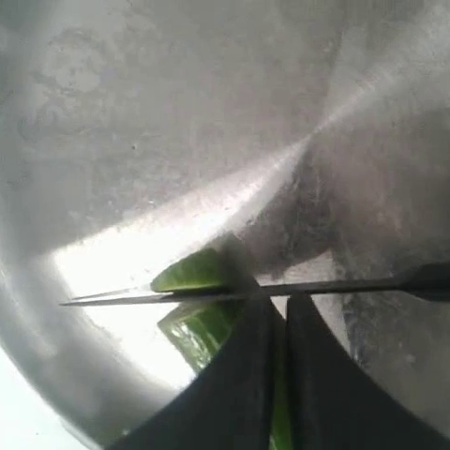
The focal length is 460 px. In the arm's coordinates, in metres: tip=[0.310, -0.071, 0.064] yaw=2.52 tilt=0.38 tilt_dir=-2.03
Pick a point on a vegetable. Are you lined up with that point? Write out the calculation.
Vegetable: pixel (191, 273)
Spot straight below the gripper: (286, 296)
Gap right in the image: about -0.028 m
Gap up in the image: about 0.011 m
Image right, in the arm's axes = (cos(yaw), sin(yaw)) = (cos(2.52), sin(2.52)) = (-0.813, 0.582)
Image up, in the arm's axes = (-sin(yaw), cos(yaw)) = (-0.582, -0.813)
Move = gap right * image right + gap up * image up = -0.028 * (-0.813, 0.582) + 0.011 * (-0.582, -0.813) = (0.016, -0.025) m
Goal = tip + move = (0.310, -0.071) + (0.016, -0.025) = (0.326, -0.096) m
Distance to move = sqrt(0.016^2 + (-0.025)^2) = 0.030 m
Lined up (within 0.02 m)? 0.030 >= 0.02, so no
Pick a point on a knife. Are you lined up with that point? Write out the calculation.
Knife: pixel (350, 285)
Spot straight below the gripper: (286, 296)
Gap right in the image: about 0.022 m
Gap up in the image: about 0.004 m
Image right, in the arm's axes = (cos(yaw), sin(yaw)) = (cos(2.52), sin(2.52)) = (-0.813, 0.582)
Image up, in the arm's axes = (-sin(yaw), cos(yaw)) = (-0.582, -0.813)
Move = gap right * image right + gap up * image up = 0.022 * (-0.813, 0.582) + 0.004 * (-0.582, -0.813) = (-0.020, 0.010) m
Goal = tip + move = (0.310, -0.071) + (-0.020, 0.010) = (0.290, -0.061) m
Distance to move = sqrt((-0.020)^2 + 0.010^2) = 0.022 m
Lined up (within 0.02 m)? 0.022 >= 0.02, so no
